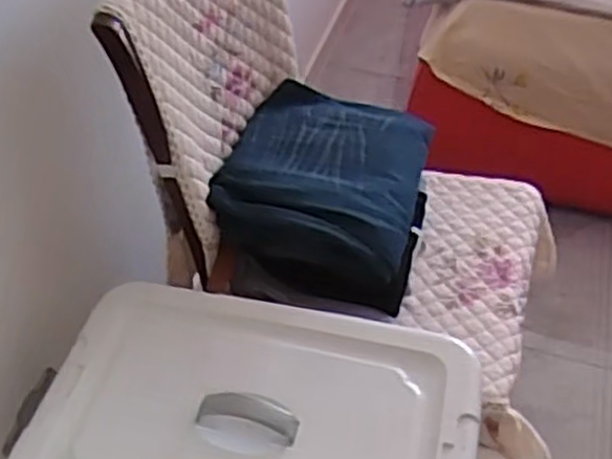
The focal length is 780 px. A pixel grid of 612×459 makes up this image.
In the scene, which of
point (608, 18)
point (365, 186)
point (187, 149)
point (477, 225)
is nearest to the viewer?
point (187, 149)

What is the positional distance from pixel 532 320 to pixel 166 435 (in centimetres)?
104.6

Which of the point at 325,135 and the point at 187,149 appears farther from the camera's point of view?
the point at 325,135

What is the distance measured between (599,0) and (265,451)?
1078 millimetres

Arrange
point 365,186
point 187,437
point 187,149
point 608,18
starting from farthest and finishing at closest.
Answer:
point 608,18, point 365,186, point 187,149, point 187,437

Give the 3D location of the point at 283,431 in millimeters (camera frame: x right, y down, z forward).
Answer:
(-22, 194, 750)

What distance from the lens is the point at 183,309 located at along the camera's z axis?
86.2 cm

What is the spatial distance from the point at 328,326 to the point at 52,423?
306 mm

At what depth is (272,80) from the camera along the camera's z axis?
1109 millimetres

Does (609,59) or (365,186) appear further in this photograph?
(609,59)

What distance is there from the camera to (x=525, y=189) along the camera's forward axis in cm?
118.4

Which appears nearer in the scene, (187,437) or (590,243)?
(187,437)

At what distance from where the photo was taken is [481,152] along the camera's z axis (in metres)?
1.612

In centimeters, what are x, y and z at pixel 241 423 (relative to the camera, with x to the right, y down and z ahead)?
(-6.3, 18.9, 75.2)

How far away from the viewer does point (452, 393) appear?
31.00 inches

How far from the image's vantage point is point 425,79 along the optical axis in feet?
5.083

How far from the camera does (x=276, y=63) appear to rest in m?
1.105

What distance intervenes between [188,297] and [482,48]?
35.49 inches

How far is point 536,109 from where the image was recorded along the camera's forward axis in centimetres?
154.3

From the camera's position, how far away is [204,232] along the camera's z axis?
0.921 m

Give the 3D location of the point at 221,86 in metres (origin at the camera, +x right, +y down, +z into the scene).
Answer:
(-0.108, -0.181, 0.992)

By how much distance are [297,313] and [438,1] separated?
987mm

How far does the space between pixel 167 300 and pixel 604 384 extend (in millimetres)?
921
